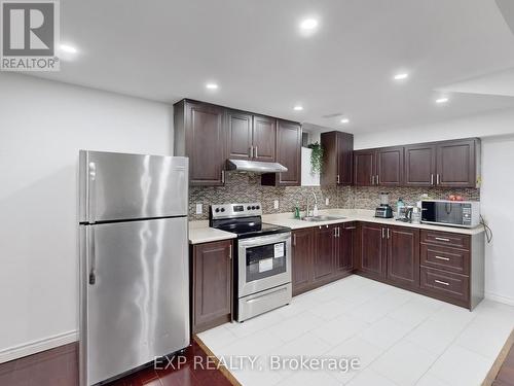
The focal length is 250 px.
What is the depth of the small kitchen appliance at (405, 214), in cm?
398.9
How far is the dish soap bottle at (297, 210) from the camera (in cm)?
421.1
